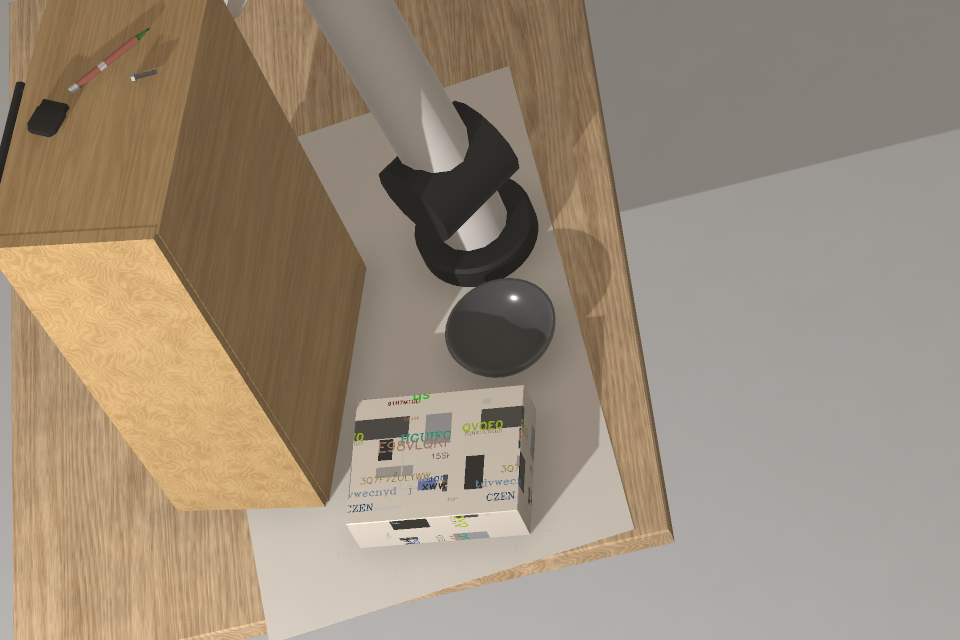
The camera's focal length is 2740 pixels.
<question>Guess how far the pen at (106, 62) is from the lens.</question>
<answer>9.0 ft.</answer>
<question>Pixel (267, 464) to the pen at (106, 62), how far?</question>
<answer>1.6 ft.</answer>
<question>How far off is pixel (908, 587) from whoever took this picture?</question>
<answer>11.6 ft.</answer>
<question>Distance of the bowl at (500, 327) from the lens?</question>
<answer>10.1 ft.</answer>
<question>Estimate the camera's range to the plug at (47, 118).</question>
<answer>8.9 ft.</answer>
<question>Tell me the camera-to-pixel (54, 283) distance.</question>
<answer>8.8 ft.</answer>
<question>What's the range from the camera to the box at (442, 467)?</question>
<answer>9.7 ft.</answer>
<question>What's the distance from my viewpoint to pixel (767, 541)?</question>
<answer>11.9 ft.</answer>
